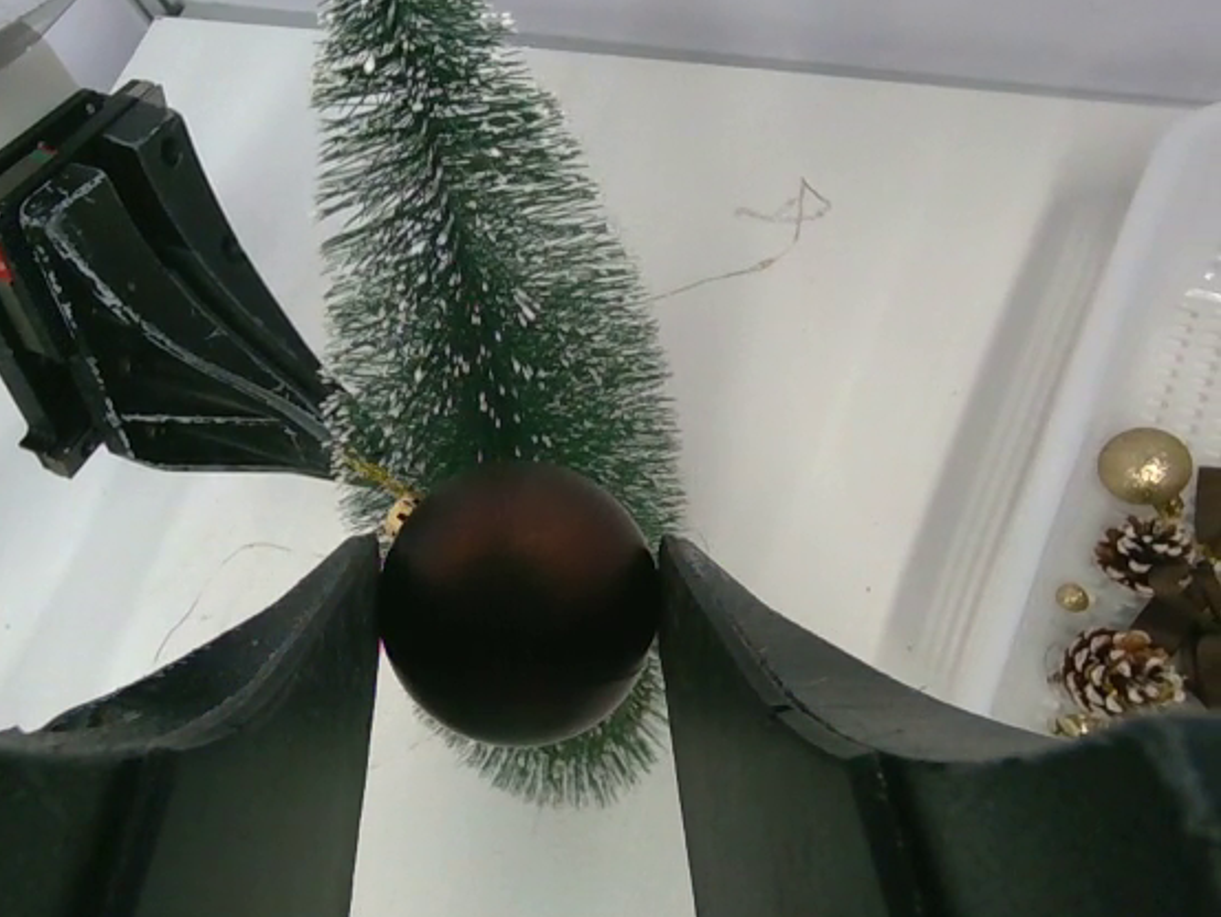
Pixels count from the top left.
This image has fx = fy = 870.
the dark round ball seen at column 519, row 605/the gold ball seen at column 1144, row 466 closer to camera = dark round ball
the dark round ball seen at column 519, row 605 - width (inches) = 1.7
